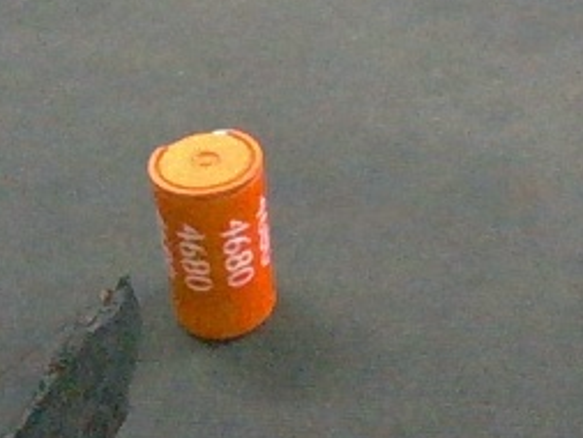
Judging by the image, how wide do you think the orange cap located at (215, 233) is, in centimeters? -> 4.2 centimeters.
